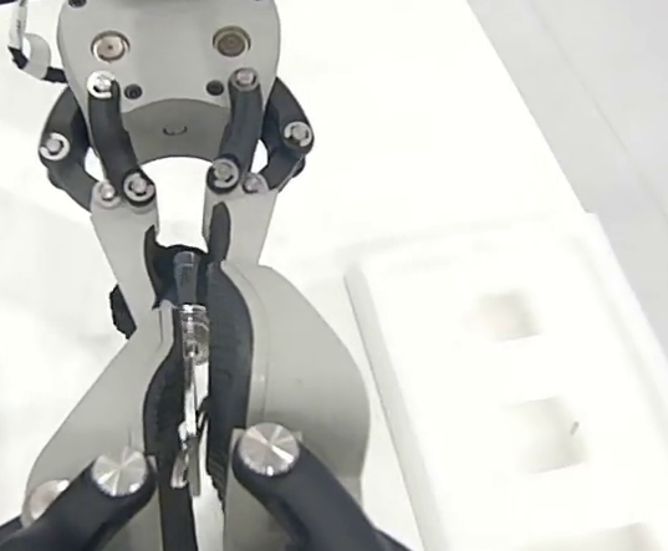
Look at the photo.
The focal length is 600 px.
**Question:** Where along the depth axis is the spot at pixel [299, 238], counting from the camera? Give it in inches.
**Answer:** The spot at pixel [299, 238] is at a depth of 20.4 in.

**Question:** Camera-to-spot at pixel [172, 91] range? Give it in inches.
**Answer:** Along the camera's viewing axis, the spot at pixel [172, 91] is 7.4 in out.

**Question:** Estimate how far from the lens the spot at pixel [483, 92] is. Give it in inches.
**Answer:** The distance between the camera and the spot at pixel [483, 92] comes out to 24.1 in.

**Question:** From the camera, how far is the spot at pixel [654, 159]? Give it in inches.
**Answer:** The distance between the lens and the spot at pixel [654, 159] is 55.7 in.

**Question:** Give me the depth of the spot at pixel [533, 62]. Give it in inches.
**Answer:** Judging by eye, the spot at pixel [533, 62] is 57.8 in from the camera.

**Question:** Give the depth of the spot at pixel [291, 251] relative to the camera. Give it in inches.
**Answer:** The spot at pixel [291, 251] lies at roughly 20.2 in from the camera.

